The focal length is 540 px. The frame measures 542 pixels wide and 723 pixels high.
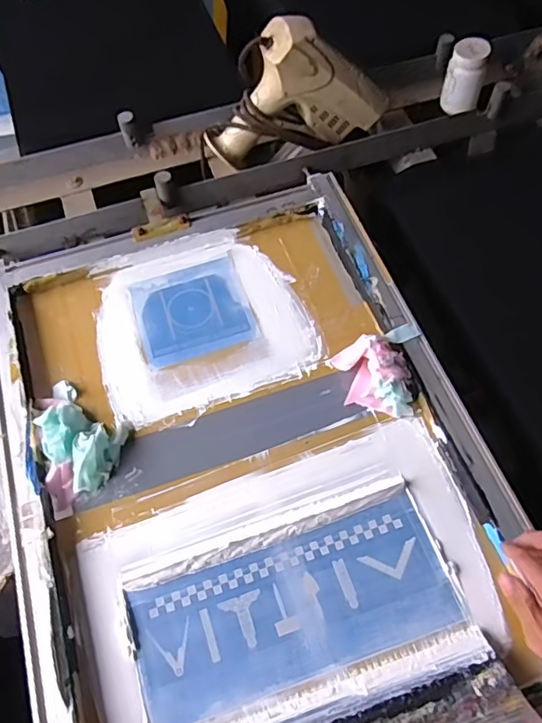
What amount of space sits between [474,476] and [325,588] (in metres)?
0.209

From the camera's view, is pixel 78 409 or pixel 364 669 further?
pixel 78 409

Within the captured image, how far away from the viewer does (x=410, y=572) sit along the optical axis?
1.878ft

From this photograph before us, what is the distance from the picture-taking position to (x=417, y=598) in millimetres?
559

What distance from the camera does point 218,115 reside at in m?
0.947

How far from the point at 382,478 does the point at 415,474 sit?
3.9 centimetres

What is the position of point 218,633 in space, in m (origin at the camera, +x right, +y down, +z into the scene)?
(-0.055, 0.285, 0.549)

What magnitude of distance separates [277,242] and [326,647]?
21.89 inches

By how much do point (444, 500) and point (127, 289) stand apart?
0.514 meters

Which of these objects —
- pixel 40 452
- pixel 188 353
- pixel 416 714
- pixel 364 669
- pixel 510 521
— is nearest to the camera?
pixel 416 714

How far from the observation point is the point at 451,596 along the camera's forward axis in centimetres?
55.6

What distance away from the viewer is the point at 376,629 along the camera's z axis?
0.544 meters

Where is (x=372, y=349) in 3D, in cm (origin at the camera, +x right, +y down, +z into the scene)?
(12.6, -1.3, 67.5)

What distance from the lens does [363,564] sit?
1.899ft

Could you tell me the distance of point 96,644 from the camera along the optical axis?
54.9cm

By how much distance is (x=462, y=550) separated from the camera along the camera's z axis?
0.581 m

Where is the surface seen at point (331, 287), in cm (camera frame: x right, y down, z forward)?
(8.6, -10.3, 78.2)

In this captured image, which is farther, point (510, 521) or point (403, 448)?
point (403, 448)

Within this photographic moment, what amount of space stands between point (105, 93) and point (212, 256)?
563 mm

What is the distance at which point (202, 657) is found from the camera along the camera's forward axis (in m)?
0.538

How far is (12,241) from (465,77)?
780 millimetres

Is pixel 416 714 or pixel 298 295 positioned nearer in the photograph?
pixel 416 714

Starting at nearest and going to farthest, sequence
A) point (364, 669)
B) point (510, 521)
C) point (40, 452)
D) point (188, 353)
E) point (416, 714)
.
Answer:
point (416, 714) → point (364, 669) → point (510, 521) → point (40, 452) → point (188, 353)
